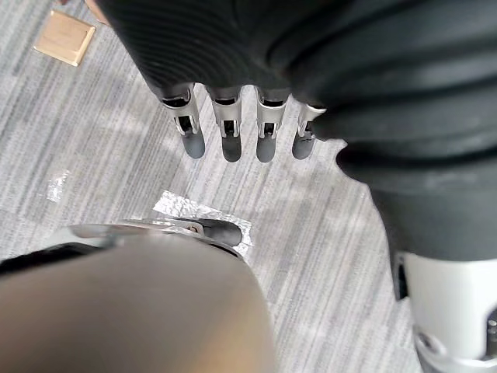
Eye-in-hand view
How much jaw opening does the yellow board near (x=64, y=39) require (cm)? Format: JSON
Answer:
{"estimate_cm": 10.9}
